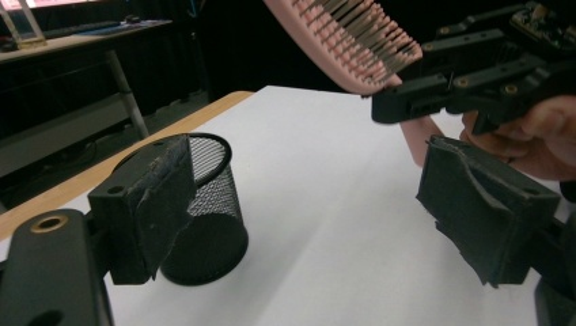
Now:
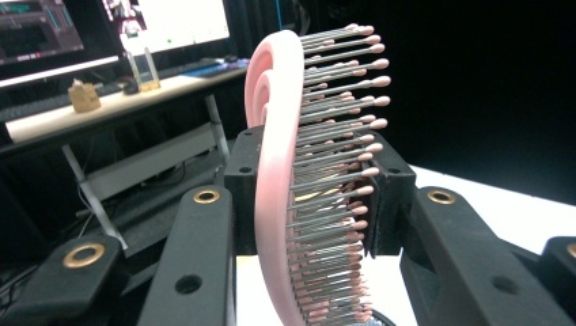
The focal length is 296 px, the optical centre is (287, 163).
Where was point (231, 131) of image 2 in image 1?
[147, 105]
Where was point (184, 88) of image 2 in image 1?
[75, 43]
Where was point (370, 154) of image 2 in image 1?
moved
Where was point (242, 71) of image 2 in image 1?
[146, 28]
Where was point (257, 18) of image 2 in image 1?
out of view
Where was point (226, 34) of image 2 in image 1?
out of view
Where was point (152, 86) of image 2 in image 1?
[36, 44]
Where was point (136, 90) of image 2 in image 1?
[15, 47]
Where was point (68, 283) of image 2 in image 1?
on the gripper
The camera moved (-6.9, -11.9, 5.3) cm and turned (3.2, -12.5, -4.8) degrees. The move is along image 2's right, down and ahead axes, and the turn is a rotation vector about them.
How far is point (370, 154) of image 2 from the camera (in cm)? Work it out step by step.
Same point in image 1: it moved, so can't triangulate
Depth by eye ~ 9.5 cm
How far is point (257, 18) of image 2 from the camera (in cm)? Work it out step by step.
Same point in image 1: out of view, so can't triangulate
Depth by eye ~ 221.7 cm
